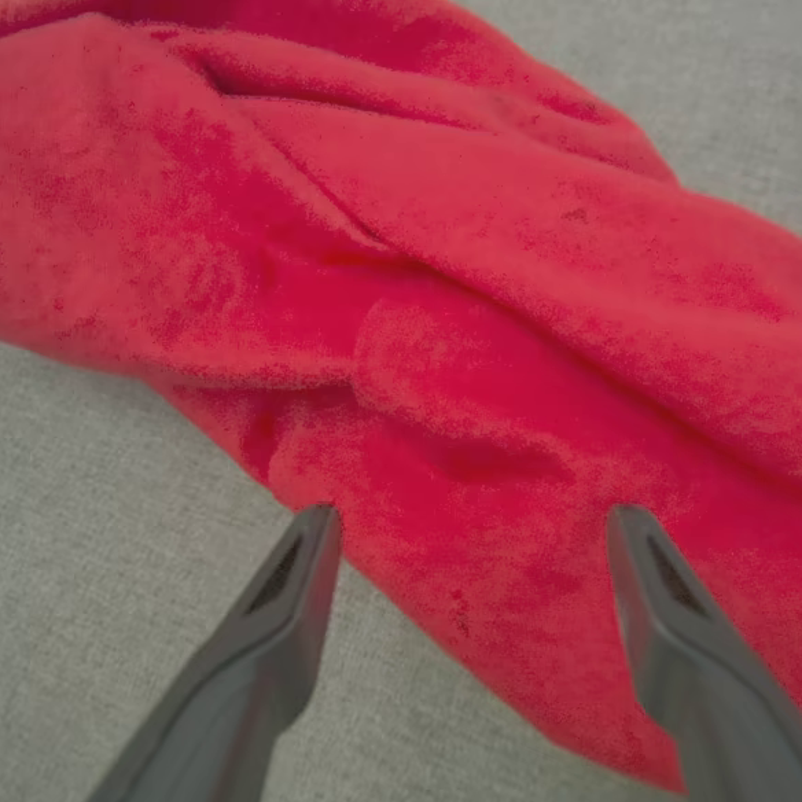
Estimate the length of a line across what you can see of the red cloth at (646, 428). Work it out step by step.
Physical size ~ 11.0 cm
Endpoints: (514, 708), (749, 213)
Apparent size = sqrt((749 - 514)**2 + (708 - 213)**2) = 548 px
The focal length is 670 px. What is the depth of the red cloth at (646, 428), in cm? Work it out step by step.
Distance from the camera = focal length * physical size / apparent size = 670 * 11.0 / 548 = 13.4 cm
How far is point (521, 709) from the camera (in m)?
0.135
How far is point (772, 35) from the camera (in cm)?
22.5
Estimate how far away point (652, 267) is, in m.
0.132
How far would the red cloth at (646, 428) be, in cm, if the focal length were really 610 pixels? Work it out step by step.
Distance from the camera = focal length * physical size / apparent size = 610 * 11.0 / 548 = 12.2 cm
